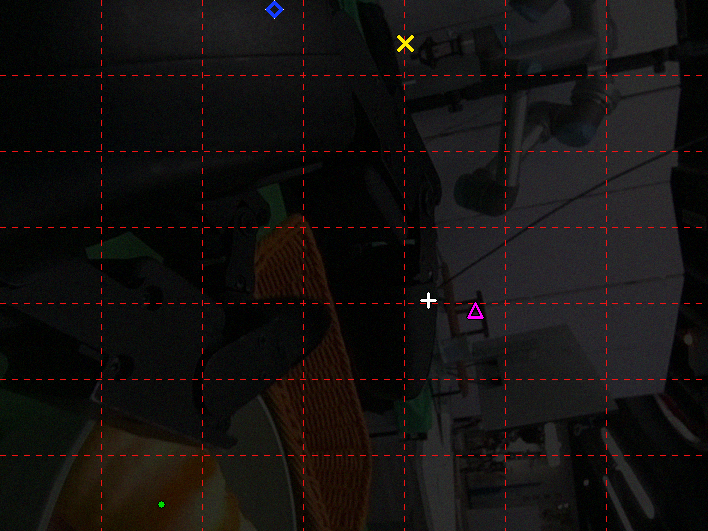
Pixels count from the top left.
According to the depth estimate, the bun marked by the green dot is 18.3 cm from the camera.
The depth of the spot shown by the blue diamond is 7.7 cm.
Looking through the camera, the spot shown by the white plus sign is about 13.1 cm away.
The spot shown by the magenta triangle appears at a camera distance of 132.7 cm.
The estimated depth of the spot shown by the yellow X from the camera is 191.1 cm.
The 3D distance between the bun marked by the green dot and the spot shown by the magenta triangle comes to 120.8 cm.
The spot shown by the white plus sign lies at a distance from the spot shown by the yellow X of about 197.0 cm.
